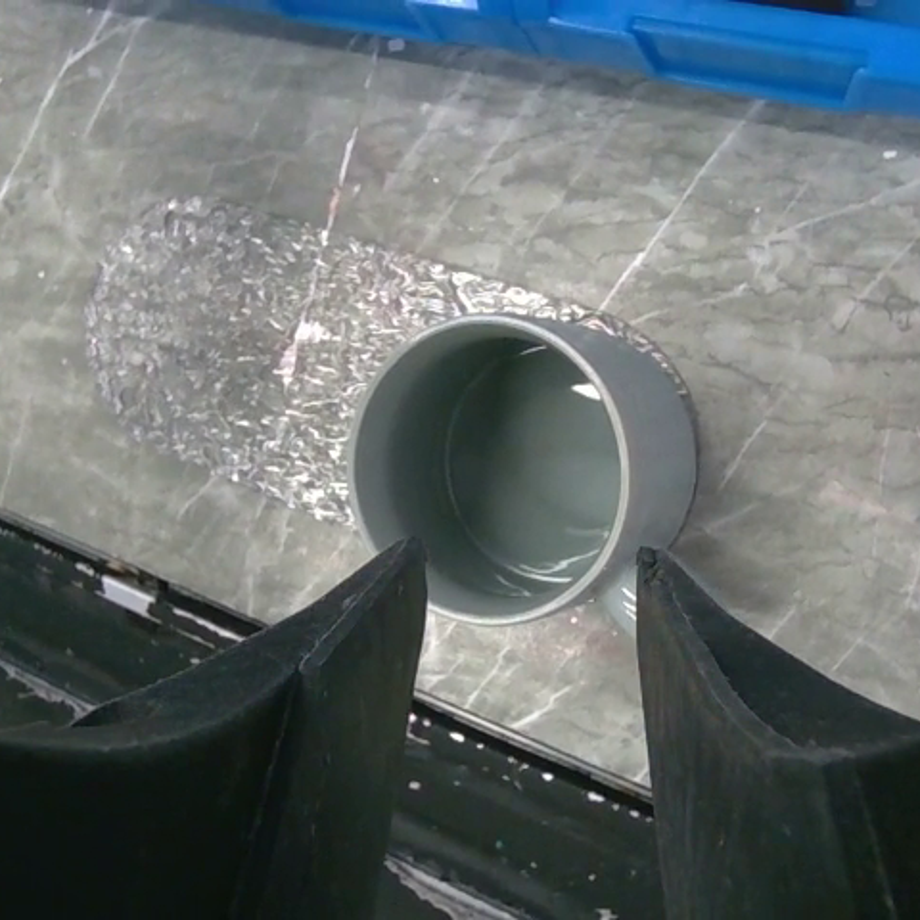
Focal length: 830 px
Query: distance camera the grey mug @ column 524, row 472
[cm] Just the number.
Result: 32.2
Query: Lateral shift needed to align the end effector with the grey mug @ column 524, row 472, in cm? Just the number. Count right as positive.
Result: -0.8
